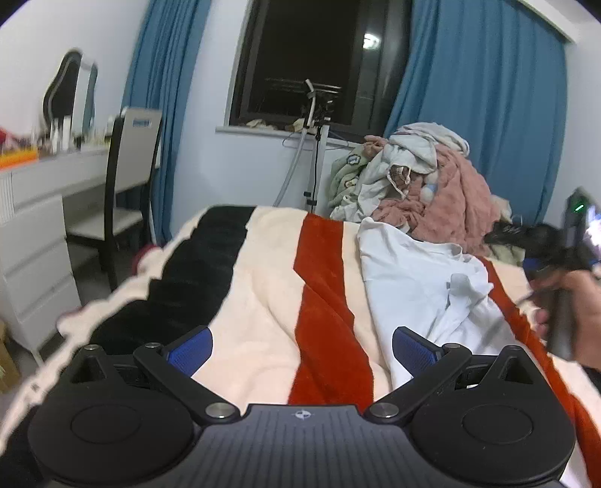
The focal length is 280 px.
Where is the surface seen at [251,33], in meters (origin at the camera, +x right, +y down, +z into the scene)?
(-0.334, -1.458, 1.298)

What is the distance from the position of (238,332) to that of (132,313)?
0.112 m

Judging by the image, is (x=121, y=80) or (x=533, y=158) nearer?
(x=121, y=80)

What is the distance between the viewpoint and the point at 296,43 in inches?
53.47

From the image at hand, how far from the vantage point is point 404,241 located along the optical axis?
1.587 feet

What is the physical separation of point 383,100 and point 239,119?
92.2 cm

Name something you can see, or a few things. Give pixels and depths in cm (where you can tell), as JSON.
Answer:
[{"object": "white T-shirt", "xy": [421, 278], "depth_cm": 42.9}, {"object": "chair", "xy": [124, 180], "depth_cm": 93.9}, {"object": "bed blanket", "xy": [263, 293], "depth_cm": 34.9}, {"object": "garment steamer stand", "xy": [316, 150], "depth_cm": 130.8}, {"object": "white dresser", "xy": [34, 233]}]

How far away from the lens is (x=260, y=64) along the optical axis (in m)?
1.415

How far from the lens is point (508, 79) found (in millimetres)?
1157

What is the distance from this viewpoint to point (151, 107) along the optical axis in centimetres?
133.4

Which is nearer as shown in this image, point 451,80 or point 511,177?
point 451,80

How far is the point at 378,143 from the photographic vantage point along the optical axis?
121.6cm

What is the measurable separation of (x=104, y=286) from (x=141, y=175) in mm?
674

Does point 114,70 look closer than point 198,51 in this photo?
Yes

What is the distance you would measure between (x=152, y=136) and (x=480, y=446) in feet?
4.478

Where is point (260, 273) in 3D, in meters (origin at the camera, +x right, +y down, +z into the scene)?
(-0.061, 0.013, 0.386)

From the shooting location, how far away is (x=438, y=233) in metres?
1.018

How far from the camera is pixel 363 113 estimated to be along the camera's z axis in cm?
156.2
